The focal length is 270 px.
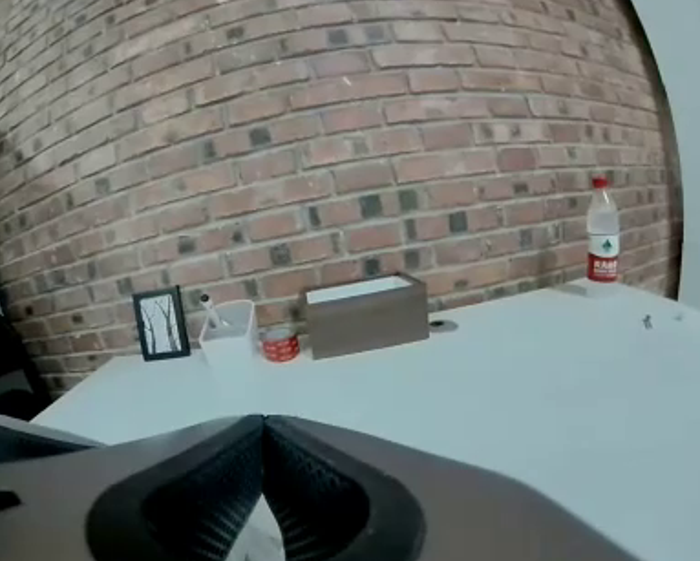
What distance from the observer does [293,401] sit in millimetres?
342

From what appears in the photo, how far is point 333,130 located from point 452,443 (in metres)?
0.517

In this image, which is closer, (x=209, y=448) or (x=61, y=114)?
(x=209, y=448)

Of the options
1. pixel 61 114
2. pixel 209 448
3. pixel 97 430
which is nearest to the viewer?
pixel 209 448

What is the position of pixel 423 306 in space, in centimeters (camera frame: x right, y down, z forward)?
(11.8, 4.0, 45.6)

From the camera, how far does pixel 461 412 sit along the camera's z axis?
0.968 ft

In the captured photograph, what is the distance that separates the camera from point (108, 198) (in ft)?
1.403

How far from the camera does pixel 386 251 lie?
1.833ft

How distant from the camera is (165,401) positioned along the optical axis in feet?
1.106

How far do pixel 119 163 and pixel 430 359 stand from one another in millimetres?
690

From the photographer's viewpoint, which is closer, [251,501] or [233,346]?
[251,501]

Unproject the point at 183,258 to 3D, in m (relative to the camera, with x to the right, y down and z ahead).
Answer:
(-0.331, -0.047, 0.488)

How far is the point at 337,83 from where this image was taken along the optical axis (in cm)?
47.7

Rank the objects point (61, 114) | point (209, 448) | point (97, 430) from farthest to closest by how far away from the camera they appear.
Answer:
point (61, 114) → point (97, 430) → point (209, 448)

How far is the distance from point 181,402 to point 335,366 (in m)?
0.241

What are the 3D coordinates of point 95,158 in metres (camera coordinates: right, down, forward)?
(-0.524, -0.277, 0.402)

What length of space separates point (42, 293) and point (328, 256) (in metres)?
0.733

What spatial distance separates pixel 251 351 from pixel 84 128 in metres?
0.616

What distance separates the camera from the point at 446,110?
52.4 cm

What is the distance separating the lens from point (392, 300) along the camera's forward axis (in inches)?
17.51

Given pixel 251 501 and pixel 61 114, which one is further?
pixel 61 114

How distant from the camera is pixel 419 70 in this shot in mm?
498

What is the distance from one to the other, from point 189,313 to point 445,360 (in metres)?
0.489
